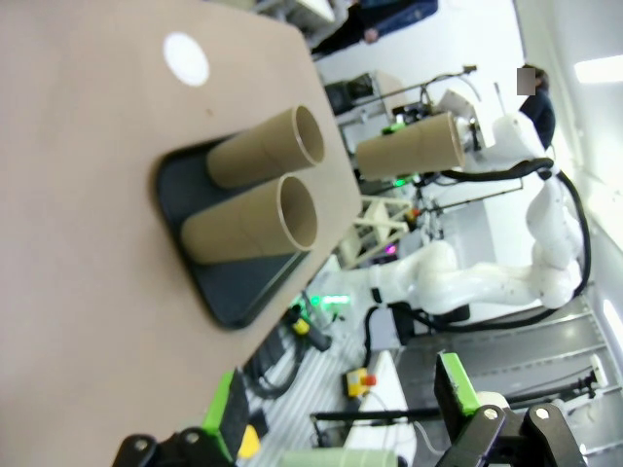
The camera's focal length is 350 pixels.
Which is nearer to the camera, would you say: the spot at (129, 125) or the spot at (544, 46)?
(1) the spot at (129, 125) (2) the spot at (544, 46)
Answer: 1
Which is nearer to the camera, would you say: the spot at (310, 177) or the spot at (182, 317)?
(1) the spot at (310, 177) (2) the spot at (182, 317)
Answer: 2
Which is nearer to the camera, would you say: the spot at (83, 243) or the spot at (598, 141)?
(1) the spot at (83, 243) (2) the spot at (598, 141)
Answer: 1
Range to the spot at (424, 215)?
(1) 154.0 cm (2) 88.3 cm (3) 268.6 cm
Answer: 3
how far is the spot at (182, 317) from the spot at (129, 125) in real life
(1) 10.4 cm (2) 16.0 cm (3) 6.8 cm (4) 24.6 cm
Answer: 4
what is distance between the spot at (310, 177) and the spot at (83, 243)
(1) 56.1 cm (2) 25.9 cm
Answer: 1
